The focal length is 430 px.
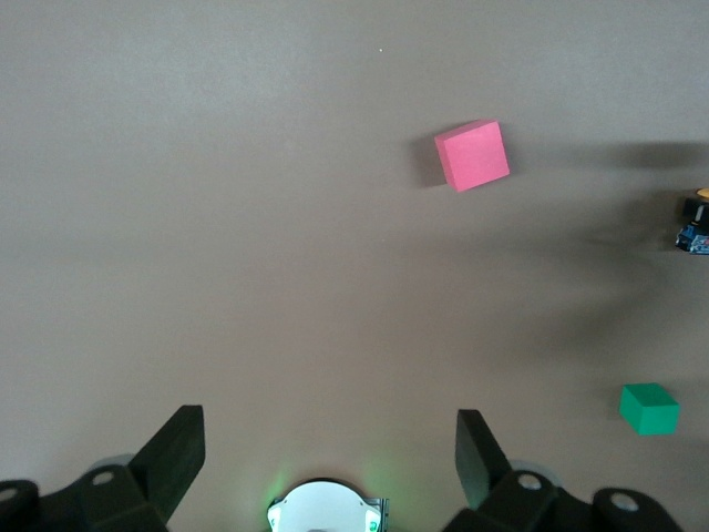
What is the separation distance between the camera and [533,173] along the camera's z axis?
52.4 centimetres

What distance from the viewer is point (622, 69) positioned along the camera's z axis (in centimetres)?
48.1

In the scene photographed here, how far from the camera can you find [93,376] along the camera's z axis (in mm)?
635

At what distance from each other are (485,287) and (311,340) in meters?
0.25

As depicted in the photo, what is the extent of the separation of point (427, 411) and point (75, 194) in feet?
1.86

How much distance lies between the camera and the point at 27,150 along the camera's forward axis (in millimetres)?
519

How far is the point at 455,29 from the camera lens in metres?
0.47

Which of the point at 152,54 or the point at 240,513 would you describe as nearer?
the point at 152,54

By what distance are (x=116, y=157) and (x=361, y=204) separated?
12.01 inches

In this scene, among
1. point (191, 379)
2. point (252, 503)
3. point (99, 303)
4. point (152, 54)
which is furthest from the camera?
point (252, 503)

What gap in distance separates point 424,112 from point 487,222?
0.16 m

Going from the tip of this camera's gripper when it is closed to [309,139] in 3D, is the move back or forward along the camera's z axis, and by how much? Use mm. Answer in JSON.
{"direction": "forward", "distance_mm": 347}

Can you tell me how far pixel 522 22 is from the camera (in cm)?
46.5

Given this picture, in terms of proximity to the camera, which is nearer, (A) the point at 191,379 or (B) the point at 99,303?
(B) the point at 99,303

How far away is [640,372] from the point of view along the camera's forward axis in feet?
2.05

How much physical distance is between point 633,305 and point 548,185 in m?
0.22

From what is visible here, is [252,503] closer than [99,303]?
No

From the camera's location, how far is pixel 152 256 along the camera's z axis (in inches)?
22.29

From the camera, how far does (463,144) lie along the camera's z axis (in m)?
0.46

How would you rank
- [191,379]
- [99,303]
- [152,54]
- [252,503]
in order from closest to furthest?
[152,54] < [99,303] < [191,379] < [252,503]

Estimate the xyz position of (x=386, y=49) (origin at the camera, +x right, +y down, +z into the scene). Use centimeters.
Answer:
(3.1, -24.7, 47.6)

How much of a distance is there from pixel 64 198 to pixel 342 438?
514 mm

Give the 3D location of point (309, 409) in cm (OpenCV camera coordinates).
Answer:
(-7.3, 21.1, 65.2)

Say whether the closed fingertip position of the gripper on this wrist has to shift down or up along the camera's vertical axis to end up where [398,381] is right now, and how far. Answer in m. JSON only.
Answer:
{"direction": "down", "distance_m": 0.101}

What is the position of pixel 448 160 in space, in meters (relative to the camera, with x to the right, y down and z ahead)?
(0.098, -0.120, 0.467)

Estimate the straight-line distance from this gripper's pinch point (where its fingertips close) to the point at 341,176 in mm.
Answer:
404

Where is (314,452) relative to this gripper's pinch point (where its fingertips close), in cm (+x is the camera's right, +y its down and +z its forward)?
(-6.0, 22.8, 51.8)
